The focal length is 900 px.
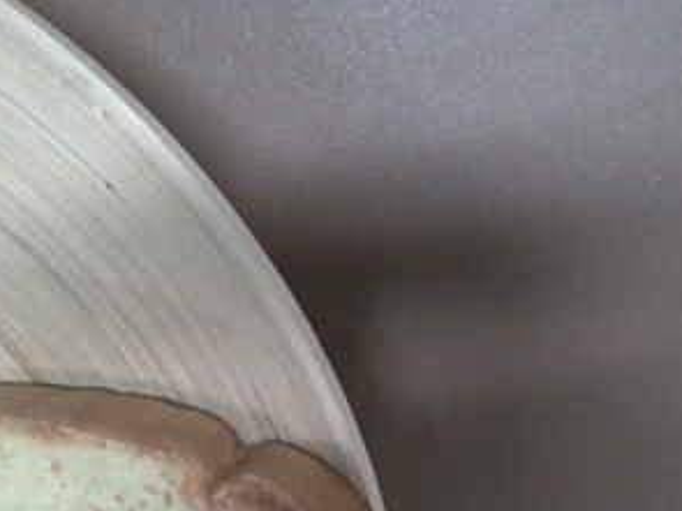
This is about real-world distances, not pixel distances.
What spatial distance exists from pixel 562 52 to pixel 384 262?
5.4 cm

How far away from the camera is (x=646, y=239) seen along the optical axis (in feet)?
0.59

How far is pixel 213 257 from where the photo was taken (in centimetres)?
15.6

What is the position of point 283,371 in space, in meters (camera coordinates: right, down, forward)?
(-0.010, 0.020, 0.156)

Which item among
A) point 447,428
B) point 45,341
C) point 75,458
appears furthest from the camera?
point 447,428

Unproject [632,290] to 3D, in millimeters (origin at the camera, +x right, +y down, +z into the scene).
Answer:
(60, 7, 181)

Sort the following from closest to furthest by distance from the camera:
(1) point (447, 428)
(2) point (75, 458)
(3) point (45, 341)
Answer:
(2) point (75, 458) → (3) point (45, 341) → (1) point (447, 428)

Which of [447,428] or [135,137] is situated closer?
[135,137]

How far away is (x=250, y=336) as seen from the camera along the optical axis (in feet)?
0.52

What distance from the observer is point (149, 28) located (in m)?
0.19

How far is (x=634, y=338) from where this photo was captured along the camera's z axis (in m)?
0.18

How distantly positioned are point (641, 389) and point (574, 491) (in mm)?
27

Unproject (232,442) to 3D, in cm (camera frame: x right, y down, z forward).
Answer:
(-1.9, 3.2, 15.2)

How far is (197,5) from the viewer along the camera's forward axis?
18.5 centimetres

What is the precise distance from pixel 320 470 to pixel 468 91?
0.08 metres

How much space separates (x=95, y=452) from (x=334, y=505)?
4.0 cm

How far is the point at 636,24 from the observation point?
174 mm

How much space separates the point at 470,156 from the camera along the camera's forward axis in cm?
18.2

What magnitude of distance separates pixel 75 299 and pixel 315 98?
0.201ft

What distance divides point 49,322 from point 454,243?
8.0 centimetres

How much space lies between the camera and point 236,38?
0.606ft

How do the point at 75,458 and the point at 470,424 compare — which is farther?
the point at 470,424

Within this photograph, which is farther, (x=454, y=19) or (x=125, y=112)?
(x=454, y=19)
